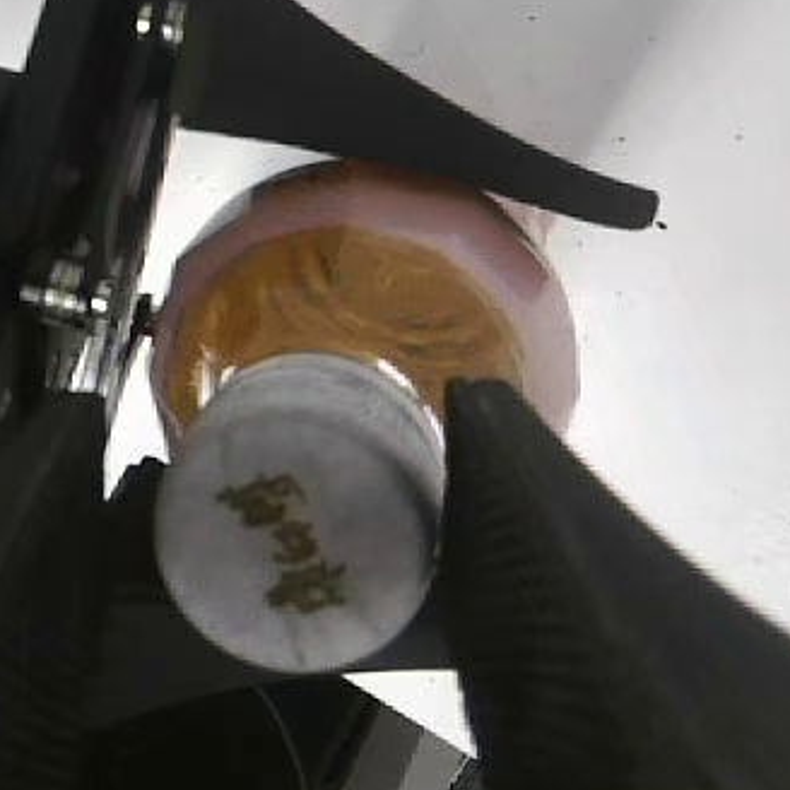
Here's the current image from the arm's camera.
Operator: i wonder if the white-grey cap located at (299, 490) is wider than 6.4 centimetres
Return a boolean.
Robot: False
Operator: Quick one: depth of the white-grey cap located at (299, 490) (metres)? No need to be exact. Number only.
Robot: 0.11
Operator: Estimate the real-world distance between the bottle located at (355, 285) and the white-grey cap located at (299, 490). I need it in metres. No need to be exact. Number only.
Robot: 0.04
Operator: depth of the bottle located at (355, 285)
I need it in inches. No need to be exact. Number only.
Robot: 6
